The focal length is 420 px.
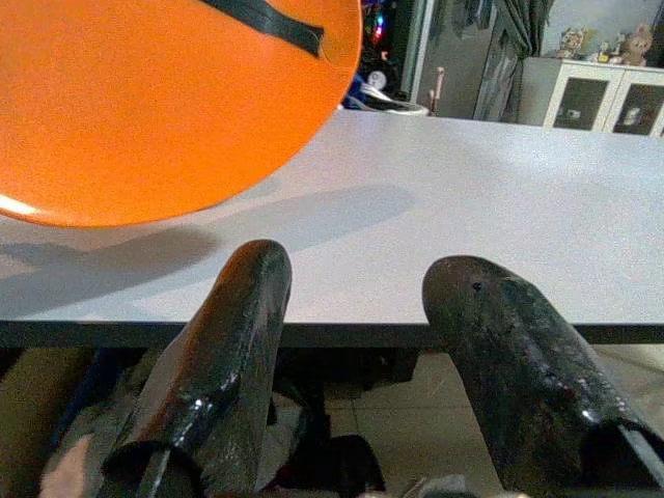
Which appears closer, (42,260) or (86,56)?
(86,56)

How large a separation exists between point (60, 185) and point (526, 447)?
0.644 feet

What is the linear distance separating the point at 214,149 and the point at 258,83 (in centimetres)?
4.8

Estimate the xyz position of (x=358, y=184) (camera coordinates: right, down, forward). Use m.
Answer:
(0.026, -0.059, 0.416)

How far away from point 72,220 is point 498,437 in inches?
7.20

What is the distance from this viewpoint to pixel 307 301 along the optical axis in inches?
8.80

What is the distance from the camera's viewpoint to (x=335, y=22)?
245 mm

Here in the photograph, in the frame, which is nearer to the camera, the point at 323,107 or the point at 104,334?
the point at 104,334

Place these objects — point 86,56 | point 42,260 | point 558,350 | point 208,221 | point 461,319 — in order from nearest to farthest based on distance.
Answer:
point 558,350
point 461,319
point 86,56
point 42,260
point 208,221

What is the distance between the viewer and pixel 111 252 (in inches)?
9.71

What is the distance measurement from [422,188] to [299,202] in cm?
14.2

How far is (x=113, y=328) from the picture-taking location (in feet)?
0.64

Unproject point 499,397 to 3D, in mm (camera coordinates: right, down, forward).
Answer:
(28, 26, 70)

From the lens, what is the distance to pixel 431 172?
1.601ft

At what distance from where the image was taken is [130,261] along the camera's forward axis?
0.786 ft

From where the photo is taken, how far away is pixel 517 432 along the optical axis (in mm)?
65

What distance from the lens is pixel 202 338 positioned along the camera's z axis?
0.06m
